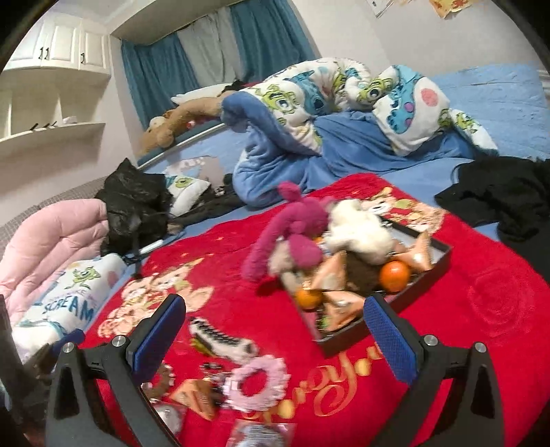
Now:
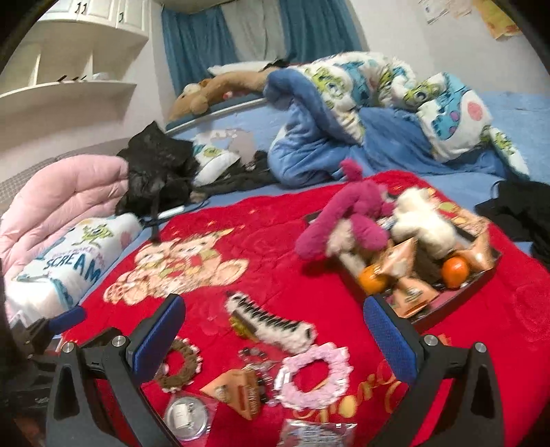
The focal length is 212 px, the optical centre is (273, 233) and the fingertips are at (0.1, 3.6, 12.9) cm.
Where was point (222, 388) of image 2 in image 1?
[183, 394]
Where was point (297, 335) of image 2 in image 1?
[238, 349]
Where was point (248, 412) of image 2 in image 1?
[205, 413]
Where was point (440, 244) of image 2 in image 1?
[375, 251]
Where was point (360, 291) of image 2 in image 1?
[298, 306]
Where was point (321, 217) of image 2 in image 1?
[260, 242]
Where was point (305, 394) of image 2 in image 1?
[249, 398]
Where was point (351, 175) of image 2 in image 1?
[291, 196]
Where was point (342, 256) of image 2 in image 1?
[283, 275]
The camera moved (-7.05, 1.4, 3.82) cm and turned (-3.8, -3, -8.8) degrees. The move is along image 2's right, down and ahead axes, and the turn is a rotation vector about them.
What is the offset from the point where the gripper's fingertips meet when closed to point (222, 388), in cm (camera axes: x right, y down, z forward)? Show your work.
In image 1: (183, 394)
Lens distortion: too large to triangulate
Estimated depth ~ 14.2 cm
Right of the camera ~ -4.4 cm
Down from the camera ~ 13.3 cm
From the fingertips = (right, down, depth) - fingertips = (-4.4, 13.3, 14.2) - (0.1, 3.6, 12.9) = (-4.5, 9.7, 1.3) cm
Would the fingertips close on that exact spot? no
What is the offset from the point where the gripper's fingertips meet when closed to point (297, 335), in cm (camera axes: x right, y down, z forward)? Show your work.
In image 1: (238, 349)
Lens distortion: too large to triangulate
Estimated depth ~ 18.5 cm
Right of the camera ~ 2.3 cm
Down from the camera ~ 9.8 cm
From the fingertips = (right, down, depth) - fingertips = (2.3, 9.8, 18.5) - (0.1, 3.6, 12.9) = (2.2, 6.2, 5.6) cm
Would the fingertips close on that exact spot? no
